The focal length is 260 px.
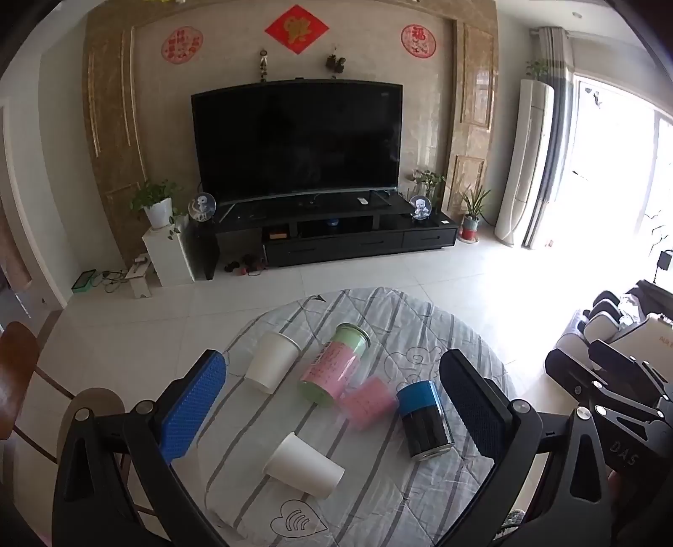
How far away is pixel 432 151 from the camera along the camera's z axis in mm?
1919

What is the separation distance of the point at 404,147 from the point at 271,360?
2.013m

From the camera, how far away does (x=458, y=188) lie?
206.3 cm

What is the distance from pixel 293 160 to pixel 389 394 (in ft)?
5.344

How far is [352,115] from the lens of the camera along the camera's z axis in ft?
4.893

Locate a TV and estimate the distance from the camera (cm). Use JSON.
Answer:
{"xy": [297, 141], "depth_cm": 153.6}

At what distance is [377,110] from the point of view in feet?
4.881

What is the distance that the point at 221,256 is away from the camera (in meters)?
2.016

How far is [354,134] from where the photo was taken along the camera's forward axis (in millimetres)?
1579

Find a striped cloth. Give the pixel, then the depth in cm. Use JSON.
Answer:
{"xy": [421, 328], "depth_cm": 49.7}

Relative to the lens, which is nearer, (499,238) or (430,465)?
(430,465)

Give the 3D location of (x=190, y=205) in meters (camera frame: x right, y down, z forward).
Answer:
(-0.934, -0.474, 1.512)

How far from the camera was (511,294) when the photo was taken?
1.613 metres

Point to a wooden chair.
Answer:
[17,370]

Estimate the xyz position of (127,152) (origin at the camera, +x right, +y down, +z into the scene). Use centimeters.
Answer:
(-147.0, -89.9, 127.9)

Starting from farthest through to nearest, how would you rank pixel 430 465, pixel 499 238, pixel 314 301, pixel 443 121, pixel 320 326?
pixel 499 238 → pixel 443 121 → pixel 314 301 → pixel 320 326 → pixel 430 465

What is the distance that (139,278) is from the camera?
1510mm

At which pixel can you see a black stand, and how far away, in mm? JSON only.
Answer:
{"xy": [337, 236], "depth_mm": 1792}

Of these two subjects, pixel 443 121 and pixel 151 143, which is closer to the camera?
pixel 151 143

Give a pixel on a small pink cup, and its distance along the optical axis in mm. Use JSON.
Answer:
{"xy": [368, 402], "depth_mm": 328}

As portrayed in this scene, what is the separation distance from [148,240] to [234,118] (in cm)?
99.0

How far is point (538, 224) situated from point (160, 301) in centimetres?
348.2
